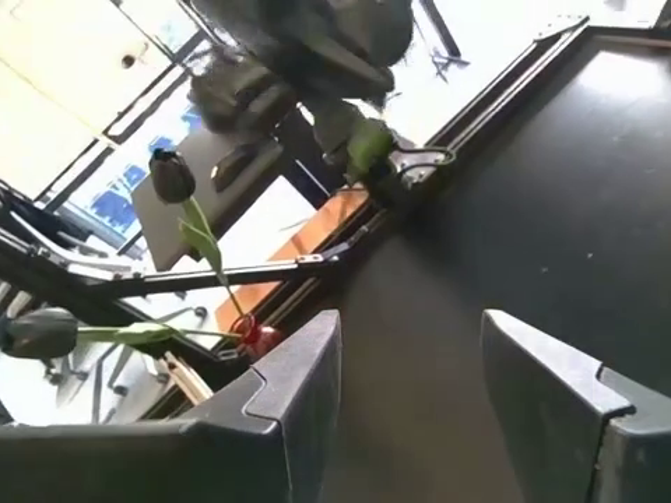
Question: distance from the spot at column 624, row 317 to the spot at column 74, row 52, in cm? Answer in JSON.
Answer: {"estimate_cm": 316.2}

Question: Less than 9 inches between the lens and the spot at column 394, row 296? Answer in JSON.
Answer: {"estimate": false}

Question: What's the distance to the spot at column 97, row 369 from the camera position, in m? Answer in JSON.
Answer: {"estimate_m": 3.149}

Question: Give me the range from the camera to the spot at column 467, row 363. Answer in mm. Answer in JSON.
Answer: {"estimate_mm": 446}

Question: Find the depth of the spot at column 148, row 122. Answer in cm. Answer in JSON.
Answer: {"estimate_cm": 308.2}

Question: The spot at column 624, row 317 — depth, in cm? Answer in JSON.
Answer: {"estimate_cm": 37.2}

